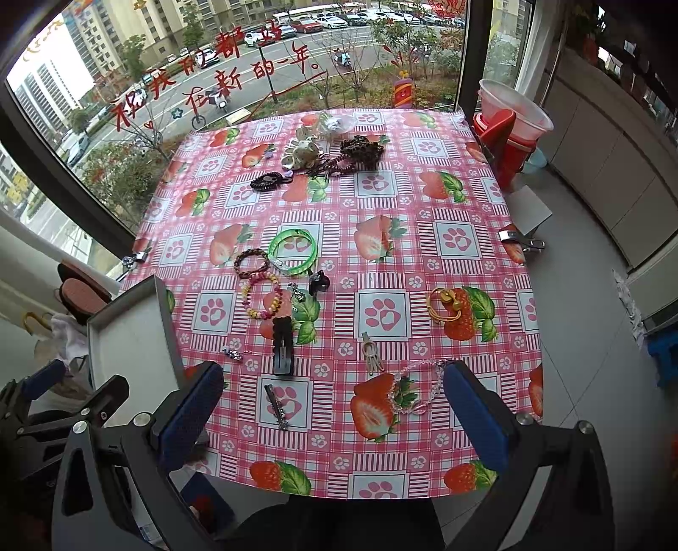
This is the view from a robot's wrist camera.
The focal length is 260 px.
<question>Quick check: how far is point 333,486 from point 333,312 (inches)? Answer in a sentence.</question>
<answer>The straight-line distance between point 333,486 and point 333,312 is 9.5 inches.</answer>
<question>Quick check: how far is point 144,319 from point 191,99 (inches)? Answer in a sentence.</question>
<answer>The straight-line distance between point 144,319 and point 191,99 is 26.0 inches.</answer>
<question>Quick check: how far is point 213,118 from point 146,407 (inches)? Answer in a sentence.</question>
<answer>The straight-line distance between point 213,118 and point 146,407 is 32.4 inches.</answer>
<question>Verify: point 333,486 has smaller depth from the camera than point 360,192. True or false?</question>
<answer>true</answer>
<question>Tell me which of point 213,118 and point 191,99 is more distant from the lens. Answer in a sentence.</question>
<answer>Comparing how far point 213,118 and point 191,99 are from the camera, the farther is point 213,118.</answer>
